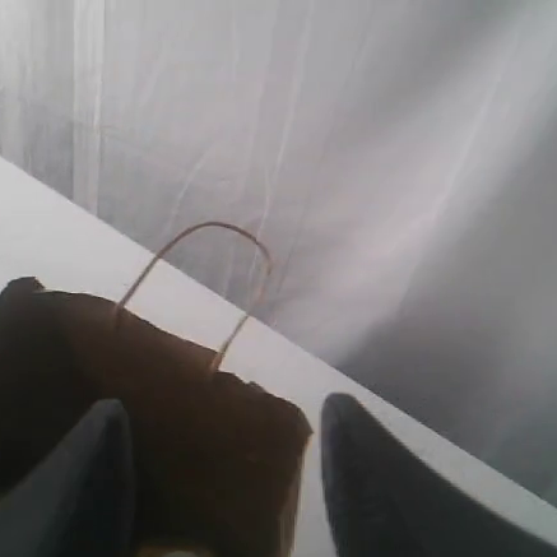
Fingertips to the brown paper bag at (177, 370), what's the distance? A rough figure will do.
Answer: 240 mm
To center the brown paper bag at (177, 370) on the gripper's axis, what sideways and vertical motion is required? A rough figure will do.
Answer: left 20 mm and down 101 mm
